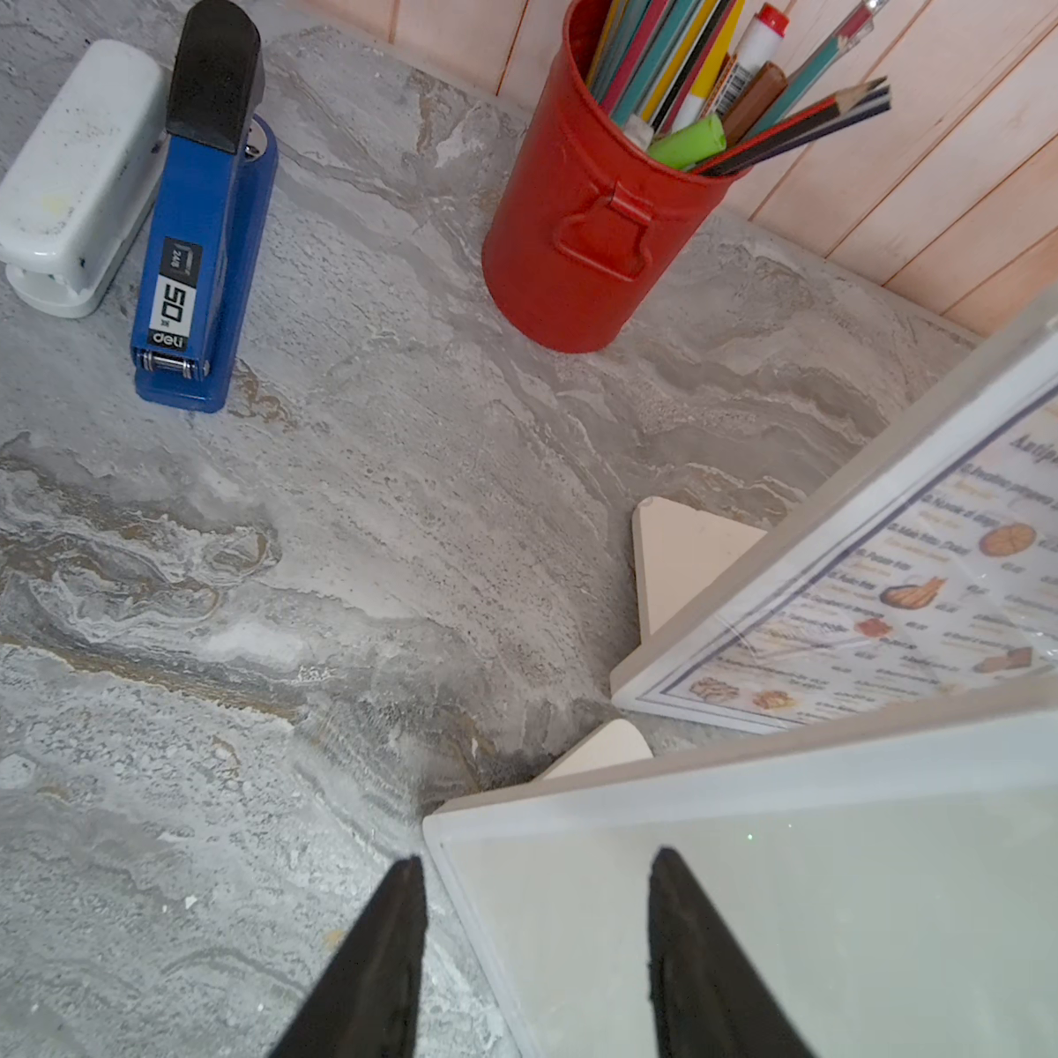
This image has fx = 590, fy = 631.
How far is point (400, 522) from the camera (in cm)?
26.7
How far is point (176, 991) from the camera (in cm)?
19.5
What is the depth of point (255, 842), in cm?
21.5
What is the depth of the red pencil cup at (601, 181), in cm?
25.9
